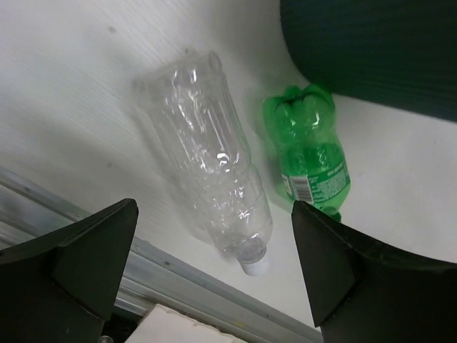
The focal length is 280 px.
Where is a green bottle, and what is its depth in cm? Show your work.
Position in the image: (298, 118)
Edge pixels: (279, 159), (341, 146)
Size in pixels = sqrt((341 - 279)^2 + (159 - 146)^2) = 63 px
True size ≈ 5.5 cm
Distance from the camera = focal length * true size / size in pixels = 280 * 5.5 / 63 = 24.4 cm
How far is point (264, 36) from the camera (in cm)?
24.3
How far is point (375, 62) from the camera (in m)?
0.167
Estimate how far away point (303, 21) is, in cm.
21.3
